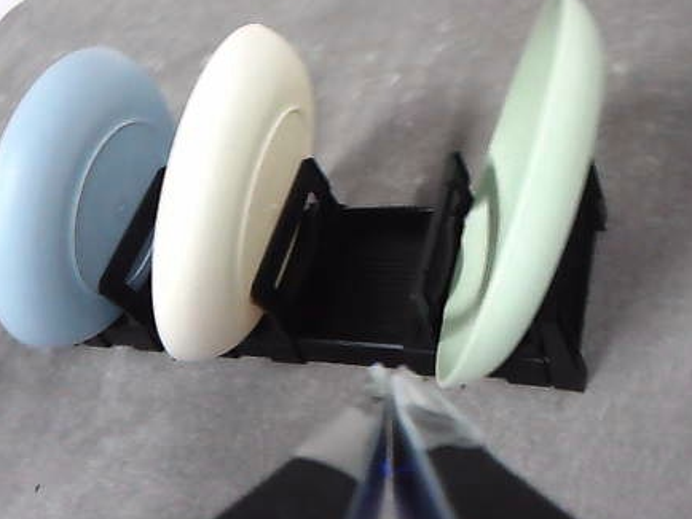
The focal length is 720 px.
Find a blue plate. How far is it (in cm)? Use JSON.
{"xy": [67, 198], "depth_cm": 41.2}
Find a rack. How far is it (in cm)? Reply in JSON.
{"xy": [362, 277], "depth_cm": 48.4}
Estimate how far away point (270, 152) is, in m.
0.380
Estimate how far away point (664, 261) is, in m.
0.409
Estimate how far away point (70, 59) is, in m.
0.423
